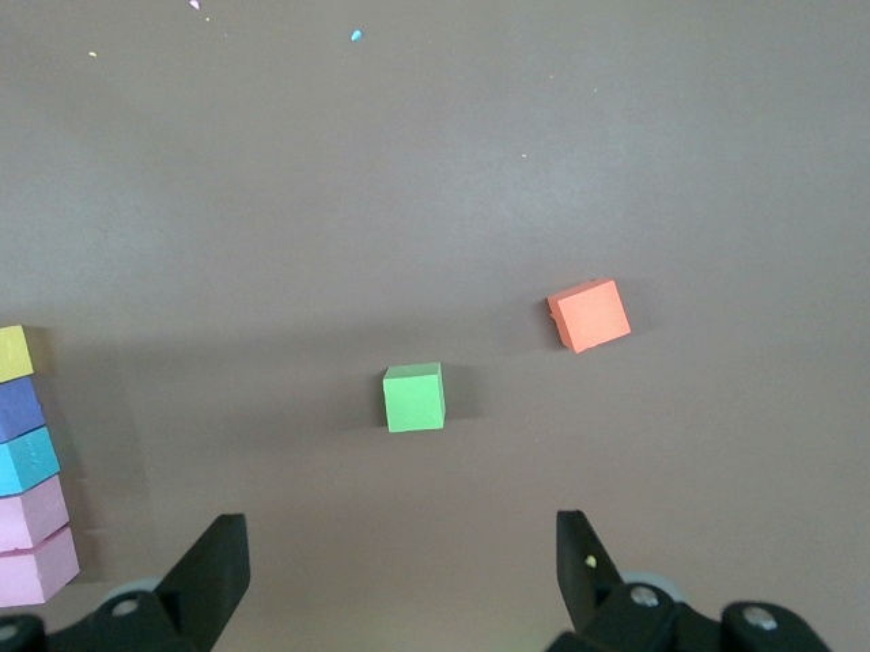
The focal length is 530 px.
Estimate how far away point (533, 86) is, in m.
0.567
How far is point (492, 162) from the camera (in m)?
0.579
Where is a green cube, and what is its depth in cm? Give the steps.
Location: (412, 386)
Edge pixels: (411, 366), (417, 429)
Span in the image = √((417 - 411)² + (429 - 366)²) = 63 px
True span ≈ 7.0 cm
Depth = focal length · true span / span in the image = 530 · 7.0 / 63 = 58.9 cm
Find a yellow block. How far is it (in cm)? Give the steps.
Location: (16, 366)
Edge pixels: (16, 326), (16, 378)
Span in the image = 378 - 326 = 52 px
True span ≈ 6.1 cm
Depth = focal length · true span / span in the image = 530 · 6.1 / 52 = 62.2 cm
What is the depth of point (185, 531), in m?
0.652
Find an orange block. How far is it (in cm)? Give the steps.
Location: (587, 311)
Edge pixels: (578, 285), (599, 342)
Span in the image = √((599 - 578)² + (342 - 285)²) = 61 px
True span ≈ 6.4 cm
Depth = focal length · true span / span in the image = 530 · 6.4 / 61 = 55.6 cm
